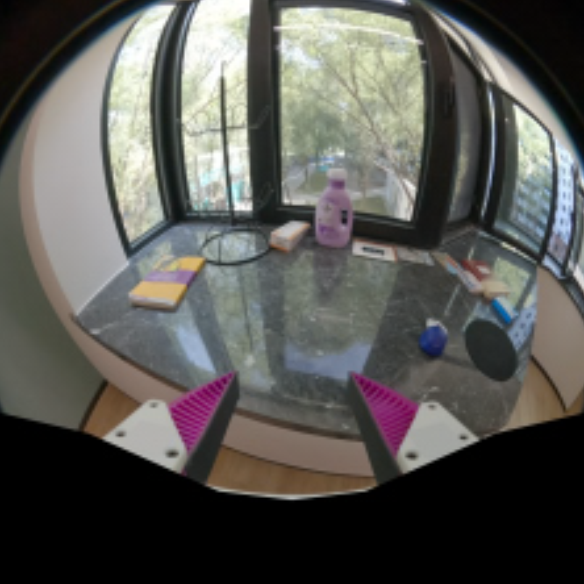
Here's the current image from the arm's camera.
Prompt: Do you think the spot at pixel (245, 303) or the spot at pixel (201, 209) is closer to the camera?
Response: The spot at pixel (245, 303)

Prompt: Do you think the spot at pixel (264, 130) or the spot at pixel (269, 309) is closer to the camera?
Response: The spot at pixel (269, 309)

Prompt: Do you think the spot at pixel (438, 172) or the spot at pixel (261, 411) is closer to the camera?
Response: The spot at pixel (261, 411)

Prompt: In the actual world, the spot at pixel (340, 127) is how far from the spot at pixel (438, 172)? I need it in m.
Response: Approx. 0.381 m

Prompt: Give me the range from the camera to the spot at pixel (340, 127). I need it in m.
Response: Approx. 0.653 m

